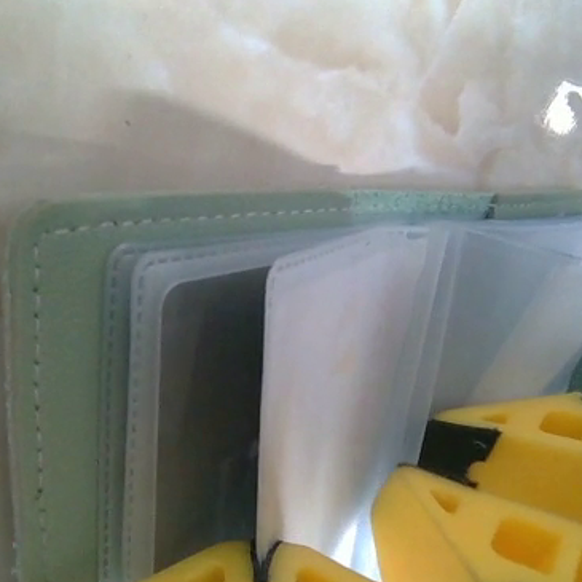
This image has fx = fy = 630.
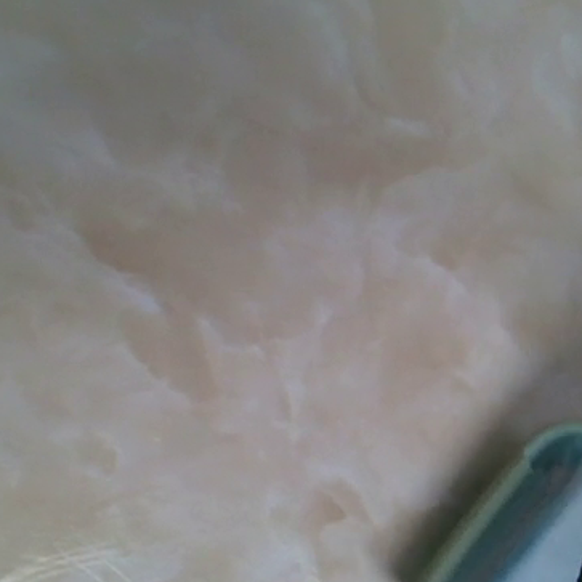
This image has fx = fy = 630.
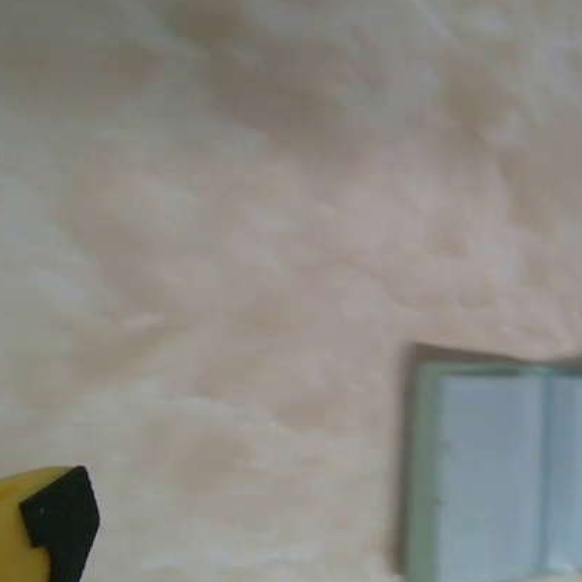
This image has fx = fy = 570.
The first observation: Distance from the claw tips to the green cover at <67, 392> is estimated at 0.040 m.
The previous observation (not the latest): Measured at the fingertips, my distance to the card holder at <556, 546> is 0.127 m.
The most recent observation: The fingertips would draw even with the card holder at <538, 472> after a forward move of 0.136 m.
